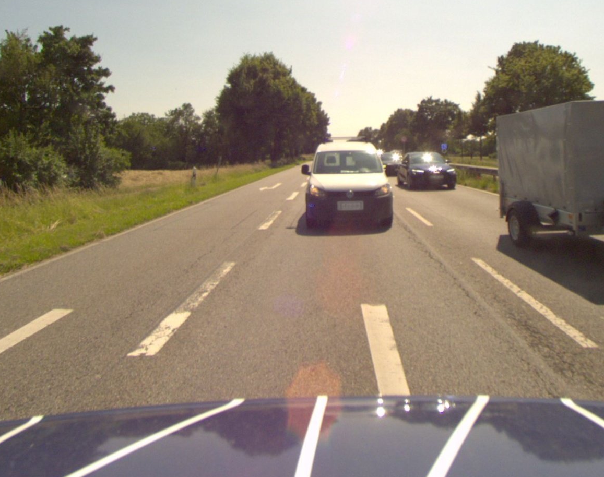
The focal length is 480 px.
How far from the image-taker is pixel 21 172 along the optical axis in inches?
854

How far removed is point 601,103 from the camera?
4441 cm

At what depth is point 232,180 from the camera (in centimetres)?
2688

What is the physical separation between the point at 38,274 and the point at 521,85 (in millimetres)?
42862

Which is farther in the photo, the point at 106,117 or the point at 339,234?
the point at 106,117

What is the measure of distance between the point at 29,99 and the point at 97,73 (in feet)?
14.8

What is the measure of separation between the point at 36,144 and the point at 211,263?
23.8 metres

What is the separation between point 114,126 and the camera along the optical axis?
31.8 metres

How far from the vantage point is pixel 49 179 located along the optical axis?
23.6 metres

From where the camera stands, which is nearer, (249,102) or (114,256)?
(114,256)

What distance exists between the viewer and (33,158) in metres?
22.2

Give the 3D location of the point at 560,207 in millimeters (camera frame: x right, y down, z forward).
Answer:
(3478, -413, 6228)

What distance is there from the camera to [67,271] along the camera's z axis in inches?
292

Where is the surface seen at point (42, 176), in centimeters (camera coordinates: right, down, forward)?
(-1216, -301, 2279)

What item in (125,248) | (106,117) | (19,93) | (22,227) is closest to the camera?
(125,248)

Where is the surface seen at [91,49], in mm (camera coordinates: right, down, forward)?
(-13539, -12237, 29745)

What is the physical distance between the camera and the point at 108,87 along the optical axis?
31.2 meters

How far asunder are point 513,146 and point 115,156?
2686 cm

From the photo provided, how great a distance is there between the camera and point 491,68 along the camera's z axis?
4109 cm

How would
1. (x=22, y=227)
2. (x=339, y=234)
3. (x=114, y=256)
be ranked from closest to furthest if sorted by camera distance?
(x=114, y=256) < (x=339, y=234) < (x=22, y=227)

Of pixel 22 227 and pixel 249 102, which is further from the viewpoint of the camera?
pixel 249 102

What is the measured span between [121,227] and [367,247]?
598cm

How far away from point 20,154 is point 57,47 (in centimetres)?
1108
